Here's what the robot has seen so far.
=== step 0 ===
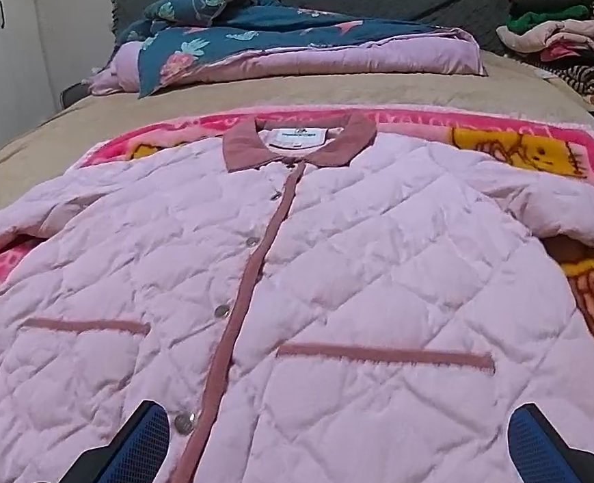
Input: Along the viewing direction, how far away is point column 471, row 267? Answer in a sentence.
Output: The range from the camera to point column 471, row 267 is 0.329 m.
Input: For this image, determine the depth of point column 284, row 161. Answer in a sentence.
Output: From where the picture was taken, point column 284, row 161 is about 0.580 m away.
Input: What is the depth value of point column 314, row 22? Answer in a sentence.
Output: From the viewpoint of this photo, point column 314, row 22 is 1.464 m away.
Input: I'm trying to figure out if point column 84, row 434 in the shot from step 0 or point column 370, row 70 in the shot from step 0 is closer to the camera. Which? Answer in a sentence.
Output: Of point column 84, row 434 in the shot from step 0 and point column 370, row 70 in the shot from step 0, the lower depth value goes to point column 84, row 434 in the shot from step 0.
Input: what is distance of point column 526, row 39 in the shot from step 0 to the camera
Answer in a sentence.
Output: The camera sees point column 526, row 39 in the shot from step 0 at a depth of 1.480 m.
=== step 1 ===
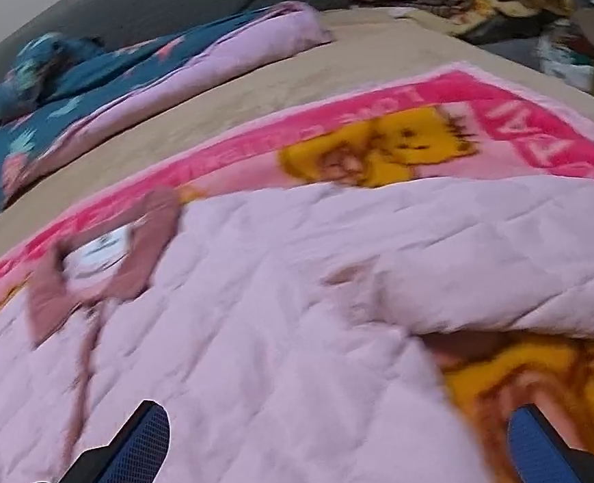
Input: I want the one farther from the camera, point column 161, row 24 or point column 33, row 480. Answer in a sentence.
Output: Between point column 161, row 24 and point column 33, row 480, the more distant from the lens is point column 161, row 24.
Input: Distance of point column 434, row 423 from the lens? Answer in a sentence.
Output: From the look of it, point column 434, row 423 is 0.184 m from the camera.
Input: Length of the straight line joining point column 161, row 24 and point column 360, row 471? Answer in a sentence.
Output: The direct distance between point column 161, row 24 and point column 360, row 471 works out to 1.986 m.
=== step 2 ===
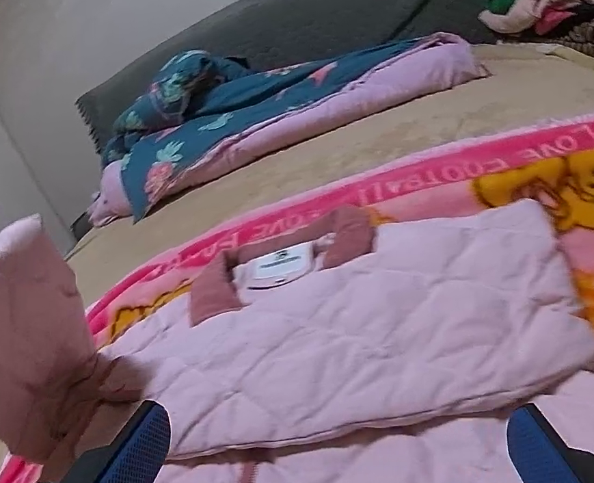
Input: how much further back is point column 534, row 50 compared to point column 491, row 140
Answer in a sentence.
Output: Along the viewing axis, point column 534, row 50 lies beyond point column 491, row 140 by 0.581 m.
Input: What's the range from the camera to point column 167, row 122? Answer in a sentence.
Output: The estimated depth of point column 167, row 122 from the camera is 1.478 m.
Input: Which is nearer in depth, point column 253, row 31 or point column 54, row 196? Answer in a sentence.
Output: Between point column 253, row 31 and point column 54, row 196, the one closer to the camera is point column 253, row 31.
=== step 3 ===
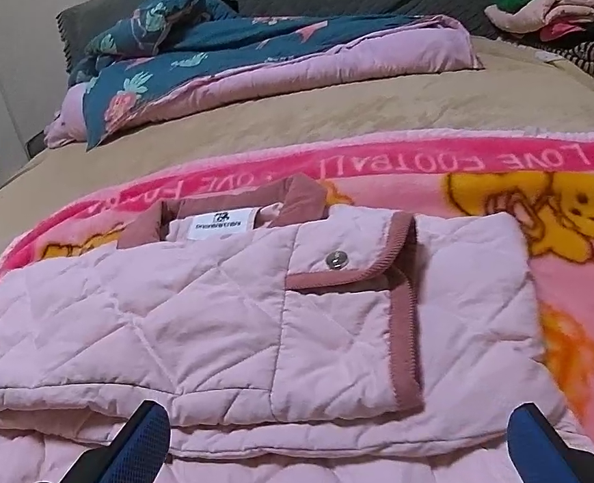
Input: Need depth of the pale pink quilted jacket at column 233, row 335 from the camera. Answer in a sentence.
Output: The pale pink quilted jacket at column 233, row 335 has a depth from the camera of 0.244 m.
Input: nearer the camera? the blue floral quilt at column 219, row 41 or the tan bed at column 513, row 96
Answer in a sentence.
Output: In the comparison between the blue floral quilt at column 219, row 41 and the tan bed at column 513, row 96, the closer to the camera is the tan bed.
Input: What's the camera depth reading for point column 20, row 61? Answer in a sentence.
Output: Looking through the camera, point column 20, row 61 is about 2.089 m away.
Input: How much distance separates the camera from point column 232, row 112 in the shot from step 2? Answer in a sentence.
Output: From the lens, point column 232, row 112 in the shot from step 2 is about 1.364 m away.
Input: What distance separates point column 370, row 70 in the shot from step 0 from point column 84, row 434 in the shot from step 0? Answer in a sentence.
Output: Measured point to point, point column 370, row 70 in the shot from step 0 and point column 84, row 434 in the shot from step 0 are 1.328 m apart.
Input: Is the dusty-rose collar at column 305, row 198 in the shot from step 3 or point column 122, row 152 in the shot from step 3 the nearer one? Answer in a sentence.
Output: In the depth comparison of the dusty-rose collar at column 305, row 198 in the shot from step 3 and point column 122, row 152 in the shot from step 3, the closer one is the dusty-rose collar at column 305, row 198 in the shot from step 3.
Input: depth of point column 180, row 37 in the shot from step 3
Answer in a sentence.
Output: The distance from the camera to point column 180, row 37 in the shot from step 3 comes out to 1.340 m.
